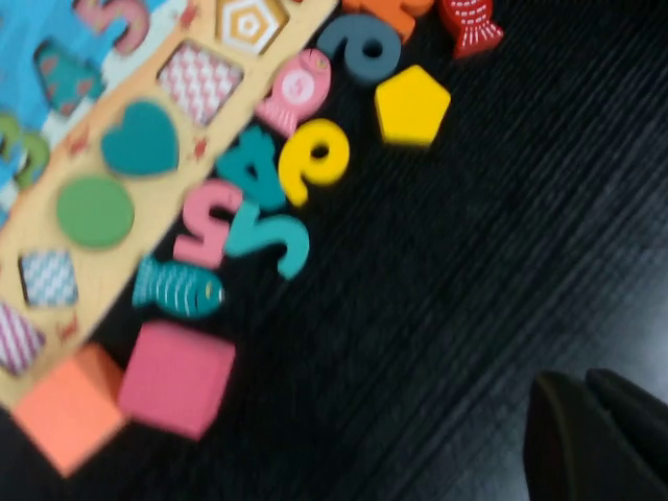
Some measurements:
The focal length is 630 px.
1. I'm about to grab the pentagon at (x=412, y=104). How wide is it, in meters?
Just about 0.033 meters.
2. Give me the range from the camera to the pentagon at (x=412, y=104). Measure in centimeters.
I'd say 29.5 centimeters.
